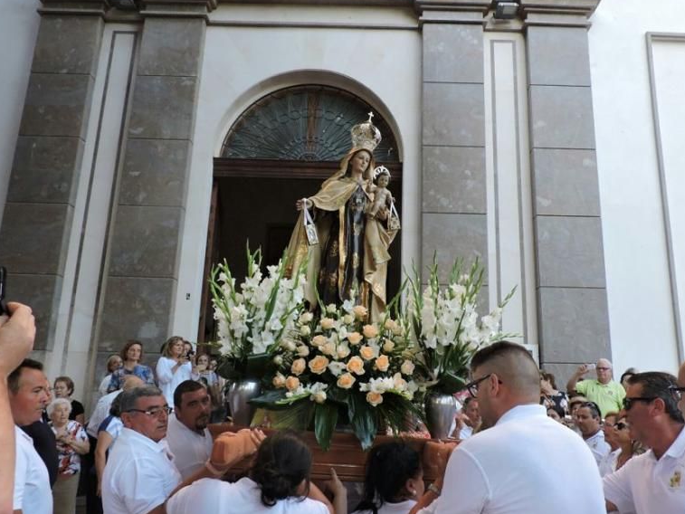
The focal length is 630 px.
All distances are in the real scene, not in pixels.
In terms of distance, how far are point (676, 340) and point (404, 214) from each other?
358cm

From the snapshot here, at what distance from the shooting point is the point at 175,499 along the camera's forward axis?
2.19m

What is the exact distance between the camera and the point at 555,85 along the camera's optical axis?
8141mm

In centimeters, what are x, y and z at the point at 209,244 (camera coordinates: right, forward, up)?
(-168, 806, 15)

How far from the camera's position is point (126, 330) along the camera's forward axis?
24.4ft

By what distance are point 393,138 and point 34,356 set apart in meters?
5.08

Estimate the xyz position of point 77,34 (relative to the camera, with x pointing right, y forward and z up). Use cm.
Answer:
(-352, 857, 295)

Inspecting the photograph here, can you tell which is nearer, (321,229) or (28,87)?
(321,229)

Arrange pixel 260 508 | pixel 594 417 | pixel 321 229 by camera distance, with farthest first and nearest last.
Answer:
pixel 321 229, pixel 594 417, pixel 260 508

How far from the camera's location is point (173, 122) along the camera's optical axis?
26.8ft

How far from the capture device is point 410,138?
8.18 m

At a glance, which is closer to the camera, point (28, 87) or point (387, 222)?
point (387, 222)

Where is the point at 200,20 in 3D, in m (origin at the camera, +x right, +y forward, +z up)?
(-1.90, 8.59, 3.18)

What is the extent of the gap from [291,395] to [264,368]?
351 mm

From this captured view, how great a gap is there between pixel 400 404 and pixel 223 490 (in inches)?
37.8

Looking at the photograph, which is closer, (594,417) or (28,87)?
(594,417)

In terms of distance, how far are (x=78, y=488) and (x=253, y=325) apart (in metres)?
3.94

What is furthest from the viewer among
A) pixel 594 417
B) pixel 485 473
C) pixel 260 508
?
pixel 594 417

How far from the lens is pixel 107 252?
7.83 meters

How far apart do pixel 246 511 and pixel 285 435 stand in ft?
0.86

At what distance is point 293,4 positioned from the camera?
28.5ft

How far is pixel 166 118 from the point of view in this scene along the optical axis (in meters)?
8.20

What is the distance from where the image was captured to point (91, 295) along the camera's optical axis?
7.73 meters
